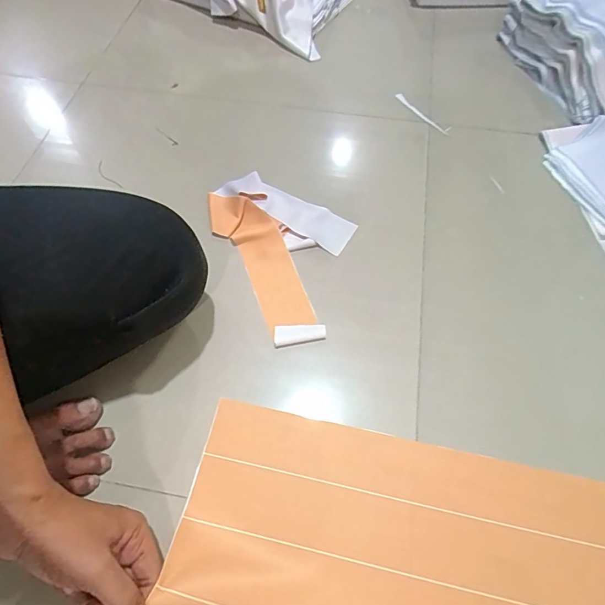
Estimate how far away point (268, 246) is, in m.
0.548
